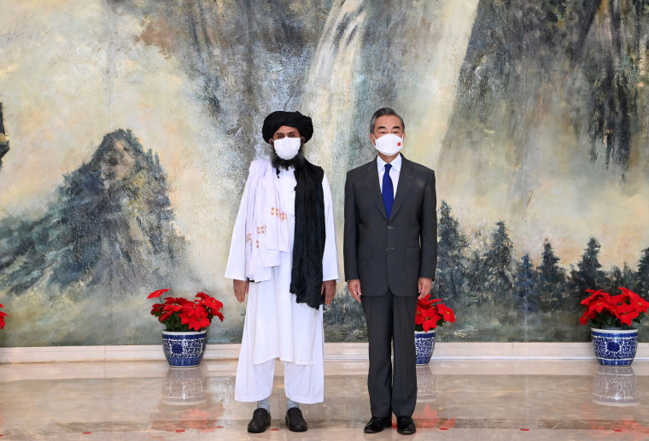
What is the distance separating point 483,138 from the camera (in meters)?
6.97

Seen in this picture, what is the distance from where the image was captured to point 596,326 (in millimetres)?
6609

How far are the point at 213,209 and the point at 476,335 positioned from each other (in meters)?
2.69

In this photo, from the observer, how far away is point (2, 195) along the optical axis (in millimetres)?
6848

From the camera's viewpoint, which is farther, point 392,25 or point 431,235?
point 392,25

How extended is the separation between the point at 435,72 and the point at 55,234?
3.78 meters

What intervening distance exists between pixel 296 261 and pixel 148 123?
3196mm

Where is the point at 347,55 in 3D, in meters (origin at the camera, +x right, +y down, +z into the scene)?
(0.21, -1.51, 6.94)

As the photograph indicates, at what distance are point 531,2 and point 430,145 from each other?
1.60 m

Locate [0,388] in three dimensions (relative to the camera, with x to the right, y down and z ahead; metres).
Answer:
(-2.43, 1.26, 5.65)

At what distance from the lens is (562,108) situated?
22.9 ft

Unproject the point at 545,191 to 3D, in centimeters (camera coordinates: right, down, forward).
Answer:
(204, -27, 697)

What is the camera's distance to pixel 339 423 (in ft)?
14.6

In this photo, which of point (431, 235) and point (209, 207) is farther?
point (209, 207)

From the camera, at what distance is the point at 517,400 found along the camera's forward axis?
511 centimetres

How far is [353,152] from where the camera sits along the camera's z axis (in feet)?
22.9

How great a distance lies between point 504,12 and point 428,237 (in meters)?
3.56

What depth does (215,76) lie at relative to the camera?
692 cm

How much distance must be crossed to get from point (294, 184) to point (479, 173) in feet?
9.84

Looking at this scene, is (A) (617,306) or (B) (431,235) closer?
(B) (431,235)

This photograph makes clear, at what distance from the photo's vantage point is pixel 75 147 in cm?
688
